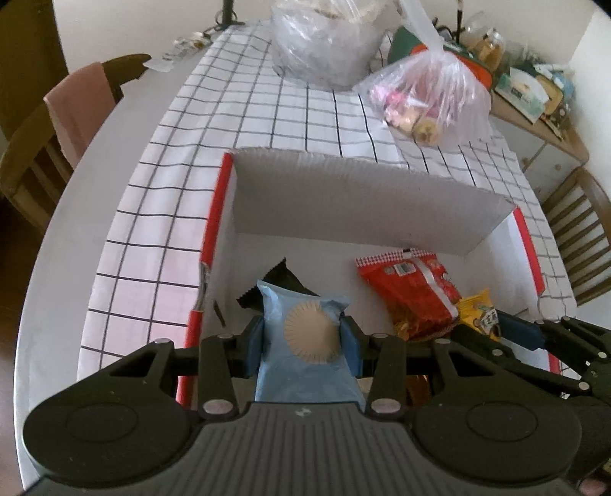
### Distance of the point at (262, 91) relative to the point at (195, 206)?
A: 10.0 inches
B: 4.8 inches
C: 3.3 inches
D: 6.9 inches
A: 10.0 inches

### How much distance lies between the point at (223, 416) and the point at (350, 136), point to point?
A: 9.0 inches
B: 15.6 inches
B: 15.6 inches

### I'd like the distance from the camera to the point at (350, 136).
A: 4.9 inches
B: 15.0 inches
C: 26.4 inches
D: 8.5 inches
B: 15.0 inches

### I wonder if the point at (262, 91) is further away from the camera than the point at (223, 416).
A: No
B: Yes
B: Yes

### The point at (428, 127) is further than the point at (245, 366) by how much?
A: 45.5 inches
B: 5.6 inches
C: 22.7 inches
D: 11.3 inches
D: 11.3 inches

